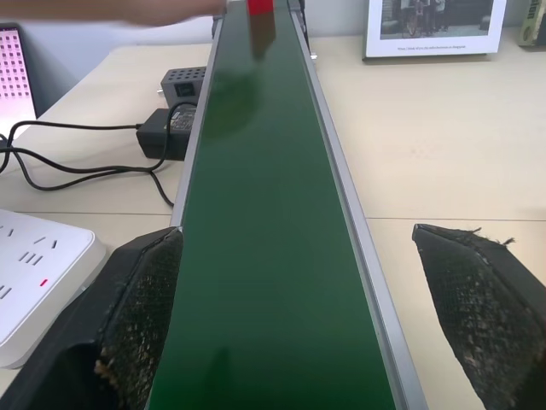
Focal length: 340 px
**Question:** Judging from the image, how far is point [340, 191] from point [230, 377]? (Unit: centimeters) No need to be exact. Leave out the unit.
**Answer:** 11

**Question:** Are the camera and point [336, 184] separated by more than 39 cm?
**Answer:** no

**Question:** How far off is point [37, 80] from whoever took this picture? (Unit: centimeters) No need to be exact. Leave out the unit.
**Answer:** 73

